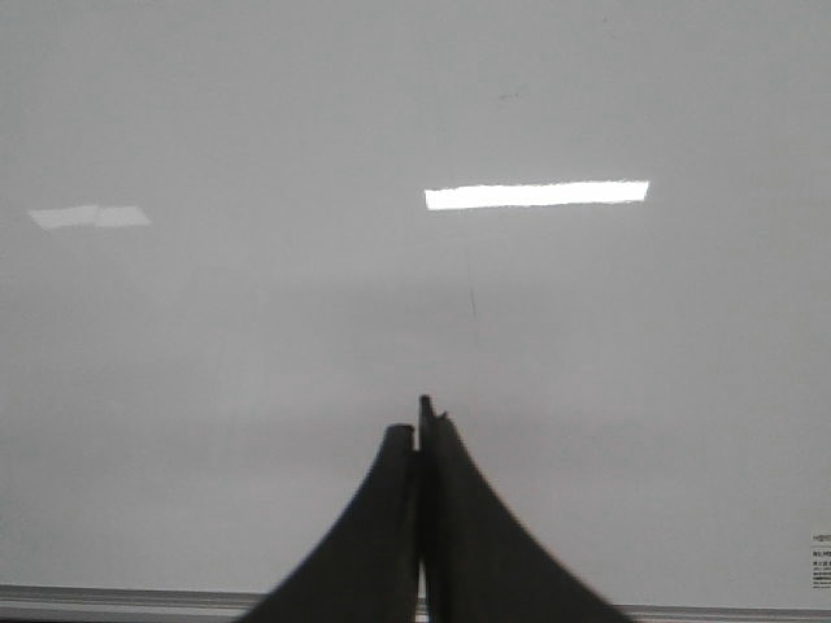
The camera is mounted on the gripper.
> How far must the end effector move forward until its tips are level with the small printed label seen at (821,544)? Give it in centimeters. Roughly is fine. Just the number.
15
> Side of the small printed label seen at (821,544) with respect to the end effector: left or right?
right
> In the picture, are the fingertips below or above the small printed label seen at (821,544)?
above
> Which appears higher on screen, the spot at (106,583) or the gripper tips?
the gripper tips
